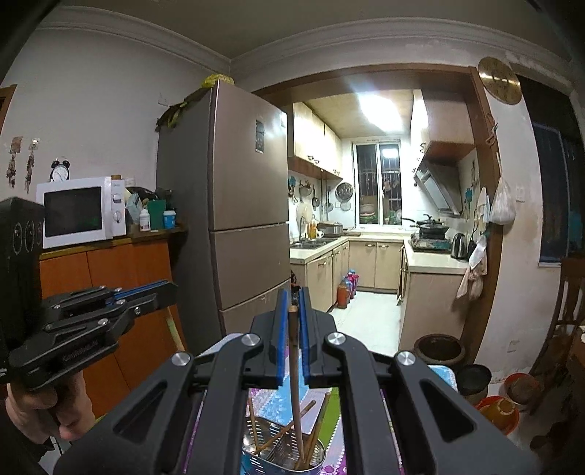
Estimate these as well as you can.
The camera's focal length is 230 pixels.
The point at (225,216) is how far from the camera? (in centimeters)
Around 91.0 cm.
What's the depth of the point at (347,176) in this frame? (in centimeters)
Around 335.5 cm.
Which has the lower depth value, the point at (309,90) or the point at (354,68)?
The point at (354,68).
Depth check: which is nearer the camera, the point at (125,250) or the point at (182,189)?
The point at (125,250).
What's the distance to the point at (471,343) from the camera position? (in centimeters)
Around 105.0 cm.
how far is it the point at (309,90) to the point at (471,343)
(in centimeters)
Around 212.8 cm.
